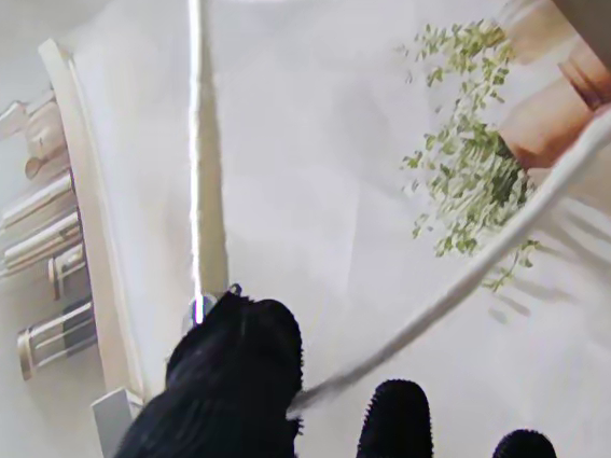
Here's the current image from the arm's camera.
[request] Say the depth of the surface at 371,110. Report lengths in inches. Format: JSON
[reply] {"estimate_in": 23.8}
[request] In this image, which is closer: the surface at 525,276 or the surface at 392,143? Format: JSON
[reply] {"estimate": "surface at 525,276"}
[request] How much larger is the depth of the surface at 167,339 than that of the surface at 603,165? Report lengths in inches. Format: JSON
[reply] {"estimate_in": 4.4}
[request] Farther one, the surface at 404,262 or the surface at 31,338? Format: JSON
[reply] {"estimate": "surface at 31,338"}
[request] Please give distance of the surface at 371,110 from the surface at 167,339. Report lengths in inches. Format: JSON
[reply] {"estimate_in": 12.1}
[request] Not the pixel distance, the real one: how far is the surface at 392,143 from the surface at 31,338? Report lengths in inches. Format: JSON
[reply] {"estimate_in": 17.5}
